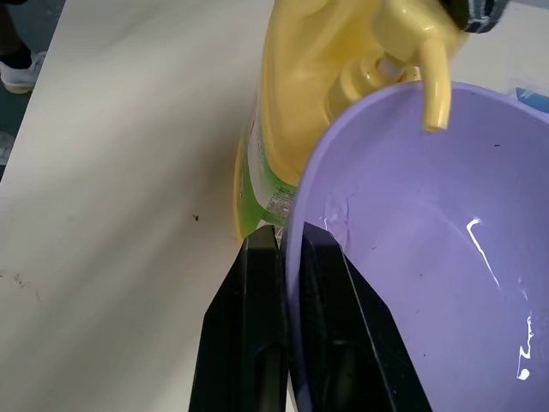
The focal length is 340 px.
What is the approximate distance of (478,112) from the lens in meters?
0.118

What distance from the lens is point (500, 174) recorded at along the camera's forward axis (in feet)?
0.440

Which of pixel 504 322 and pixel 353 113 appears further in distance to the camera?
pixel 504 322

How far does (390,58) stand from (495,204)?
84mm

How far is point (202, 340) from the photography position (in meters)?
0.061

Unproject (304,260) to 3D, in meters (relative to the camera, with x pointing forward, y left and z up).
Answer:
(0.074, -0.008, -0.012)

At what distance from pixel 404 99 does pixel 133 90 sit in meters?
0.245

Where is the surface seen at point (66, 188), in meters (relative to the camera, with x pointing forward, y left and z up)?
(0.235, 0.142, 0.012)

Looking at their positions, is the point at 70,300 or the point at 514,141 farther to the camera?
the point at 70,300

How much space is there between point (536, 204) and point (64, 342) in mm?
248

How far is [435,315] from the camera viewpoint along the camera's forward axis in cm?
12.7

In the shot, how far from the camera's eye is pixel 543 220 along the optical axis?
0.132m

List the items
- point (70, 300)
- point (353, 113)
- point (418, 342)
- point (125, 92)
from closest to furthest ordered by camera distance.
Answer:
point (353, 113)
point (418, 342)
point (70, 300)
point (125, 92)

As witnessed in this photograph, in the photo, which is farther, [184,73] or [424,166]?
[184,73]

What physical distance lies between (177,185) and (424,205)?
0.572 feet

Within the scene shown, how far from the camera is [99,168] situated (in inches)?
9.66

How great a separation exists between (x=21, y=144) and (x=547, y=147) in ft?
1.004

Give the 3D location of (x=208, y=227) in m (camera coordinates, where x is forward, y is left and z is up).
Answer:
(0.241, 0.044, -0.015)

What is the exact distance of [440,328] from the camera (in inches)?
4.96

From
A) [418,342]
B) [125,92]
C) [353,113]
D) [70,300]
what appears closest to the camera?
[353,113]

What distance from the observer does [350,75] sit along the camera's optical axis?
0.103m

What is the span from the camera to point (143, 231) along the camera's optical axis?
0.761 ft
